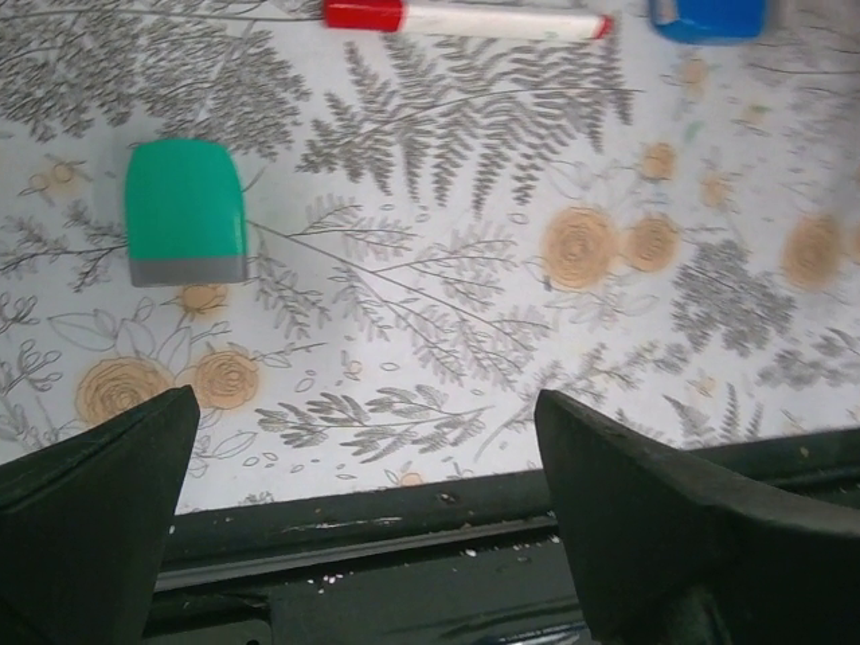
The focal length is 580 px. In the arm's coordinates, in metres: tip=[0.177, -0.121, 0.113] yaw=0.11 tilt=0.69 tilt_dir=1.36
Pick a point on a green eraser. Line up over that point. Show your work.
Green eraser: pixel (186, 215)
Going straight down, the gripper lands at: (303, 318)
Gap right in the picture ≈ -0.044 m
Gap up in the picture ≈ 0.045 m
Picture right, in the arm's axes = (cos(yaw), sin(yaw)) = (cos(0.11), sin(0.11)) = (0.994, 0.110)
Picture up, in the arm's axes = (-sin(yaw), cos(yaw)) = (-0.110, 0.994)
Move = gap right * picture right + gap up * picture up = -0.044 * (0.994, 0.110) + 0.045 * (-0.110, 0.994) = (-0.049, 0.040) m
New position = tip + move = (0.177, -0.121) + (-0.049, 0.040) = (0.128, -0.081) m
Distance to move = sqrt((-0.049)^2 + 0.040^2) = 0.063 m
Already lined up (within 0.02 m)? 0.063 >= 0.02, so no
